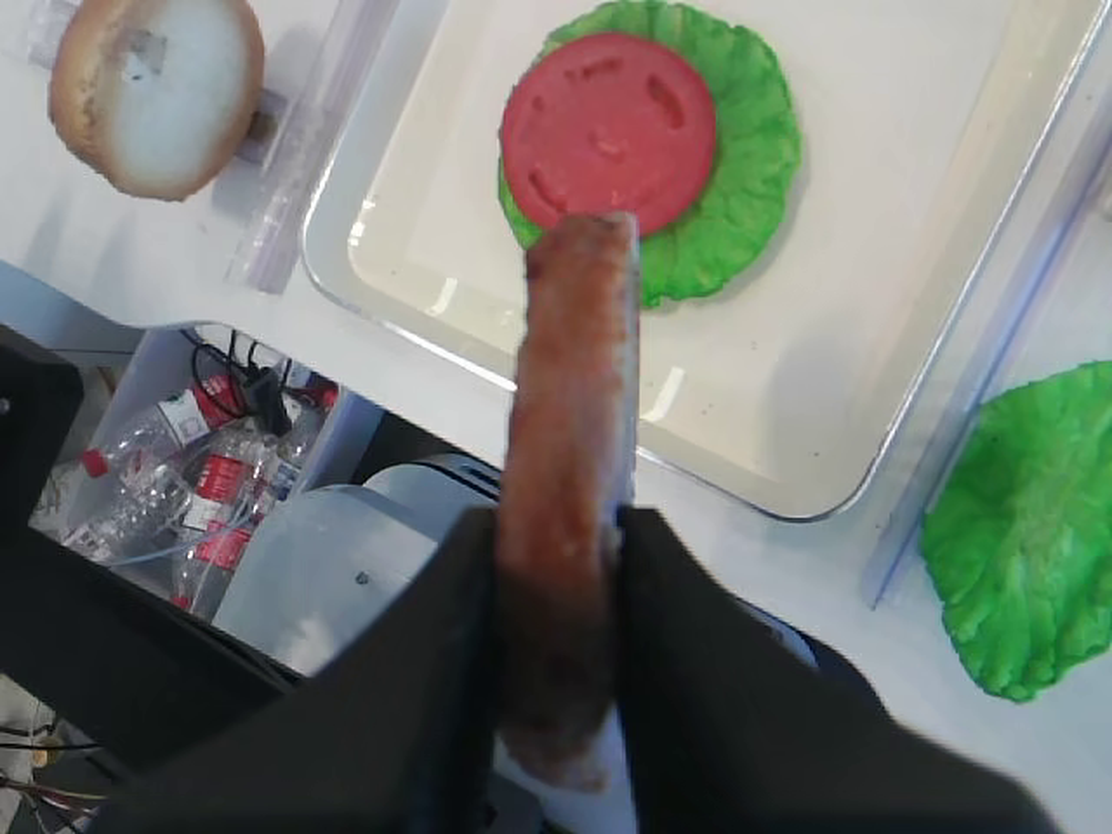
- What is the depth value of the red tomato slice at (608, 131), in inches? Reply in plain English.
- I'd say 13 in.
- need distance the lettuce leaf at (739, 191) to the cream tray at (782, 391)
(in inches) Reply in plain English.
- About 3 in apart.
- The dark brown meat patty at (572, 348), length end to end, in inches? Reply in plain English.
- About 3 in.
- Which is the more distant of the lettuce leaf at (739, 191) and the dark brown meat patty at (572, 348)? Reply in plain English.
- The lettuce leaf is further.
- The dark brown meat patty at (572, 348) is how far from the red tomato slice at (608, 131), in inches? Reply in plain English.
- ~10 in
